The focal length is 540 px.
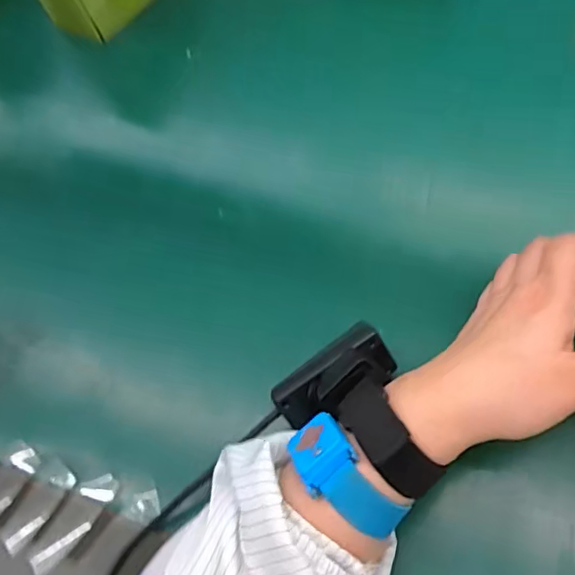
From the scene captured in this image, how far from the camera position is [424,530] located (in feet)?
1.006

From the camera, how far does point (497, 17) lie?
0.464 m

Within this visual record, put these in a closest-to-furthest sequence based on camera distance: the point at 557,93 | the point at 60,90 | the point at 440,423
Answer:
the point at 440,423
the point at 557,93
the point at 60,90

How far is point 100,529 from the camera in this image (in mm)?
353

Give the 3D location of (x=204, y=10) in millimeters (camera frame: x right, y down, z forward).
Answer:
(-87, -295, 557)

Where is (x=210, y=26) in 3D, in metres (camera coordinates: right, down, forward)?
(-0.078, -0.269, 0.541)

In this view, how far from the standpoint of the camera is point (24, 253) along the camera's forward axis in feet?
1.457

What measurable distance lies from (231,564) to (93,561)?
4.89 inches

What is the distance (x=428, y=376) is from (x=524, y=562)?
0.113m

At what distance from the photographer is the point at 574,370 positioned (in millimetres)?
255

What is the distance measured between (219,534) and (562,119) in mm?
398

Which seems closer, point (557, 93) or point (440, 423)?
point (440, 423)

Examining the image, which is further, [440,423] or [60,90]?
[60,90]

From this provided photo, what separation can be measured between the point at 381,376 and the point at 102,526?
0.187 m

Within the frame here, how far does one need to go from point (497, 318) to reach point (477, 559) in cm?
12.7

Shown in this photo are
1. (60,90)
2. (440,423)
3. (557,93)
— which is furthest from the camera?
(60,90)

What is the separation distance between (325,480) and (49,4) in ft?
1.735

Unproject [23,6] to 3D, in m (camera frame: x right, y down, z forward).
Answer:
(-0.287, -0.312, 0.608)

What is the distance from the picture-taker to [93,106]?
21.67 inches

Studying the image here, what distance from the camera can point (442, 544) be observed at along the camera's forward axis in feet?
0.995

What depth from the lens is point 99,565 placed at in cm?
35.2

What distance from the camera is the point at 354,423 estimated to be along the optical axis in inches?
10.86
